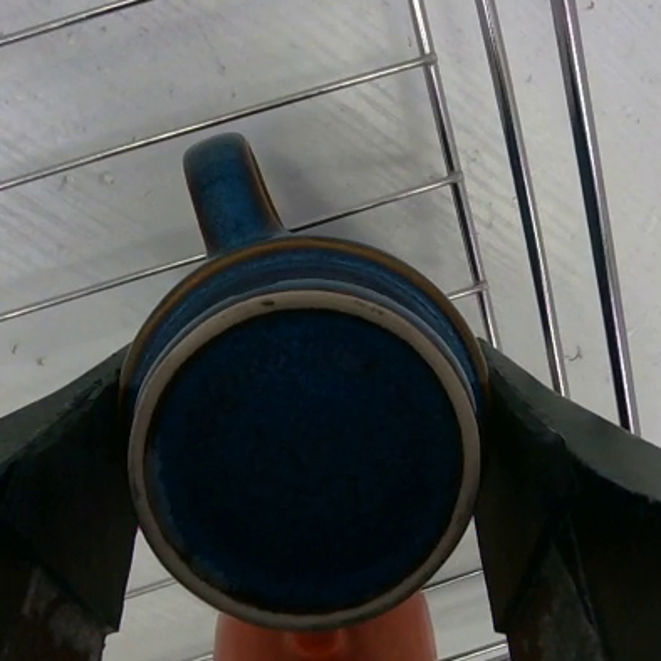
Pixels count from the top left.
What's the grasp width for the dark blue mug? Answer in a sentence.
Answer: Measured across, the dark blue mug comes to 2.3 in.
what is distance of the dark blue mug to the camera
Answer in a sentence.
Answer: The dark blue mug appears at a camera distance of 3.8 in.
